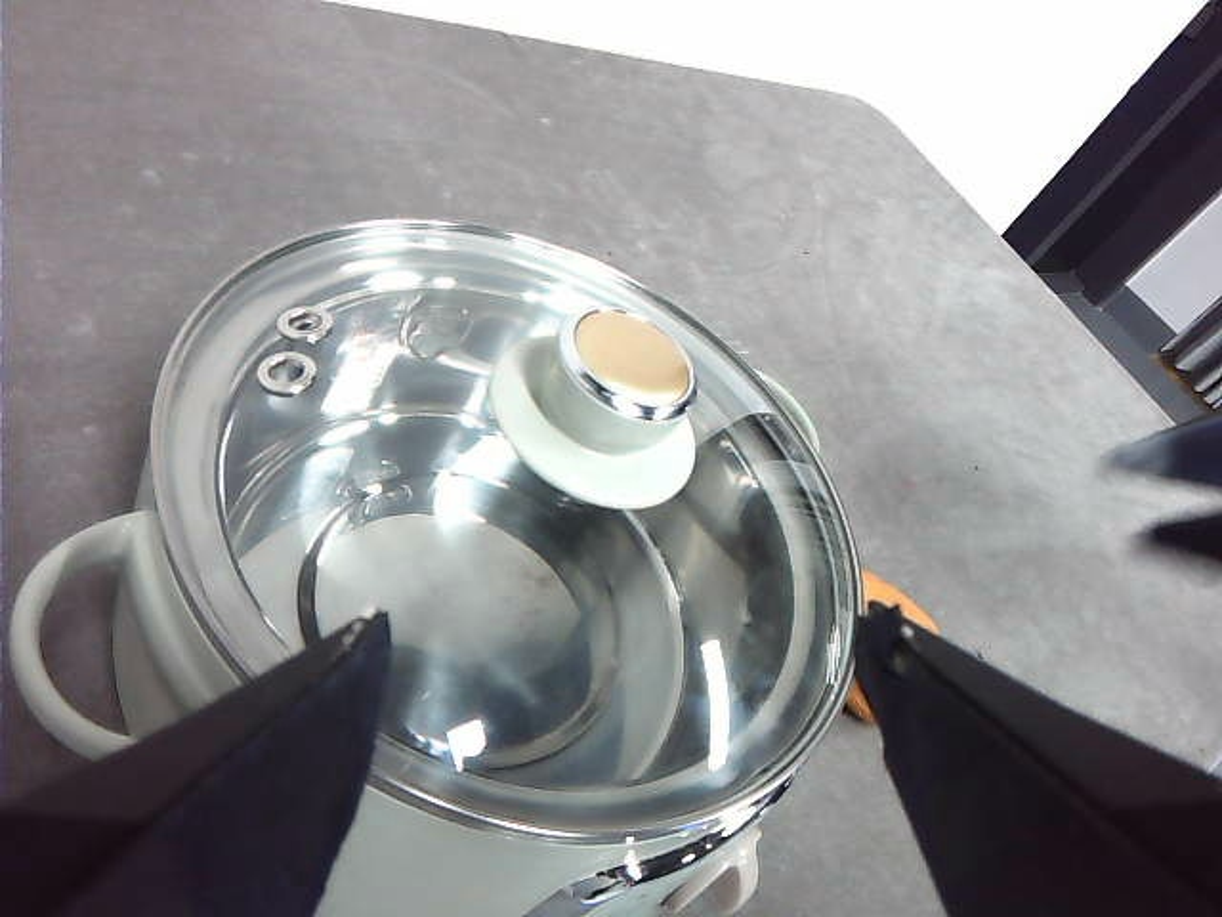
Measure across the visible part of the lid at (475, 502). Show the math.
True size ≈ 23.3 cm
Edge pixels: (212, 294), (799, 759)
Size in the image = √((799 − 212)² + (759 − 294)²) = 749 px
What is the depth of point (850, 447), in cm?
62.0
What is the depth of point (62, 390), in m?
0.39
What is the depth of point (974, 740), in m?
0.10
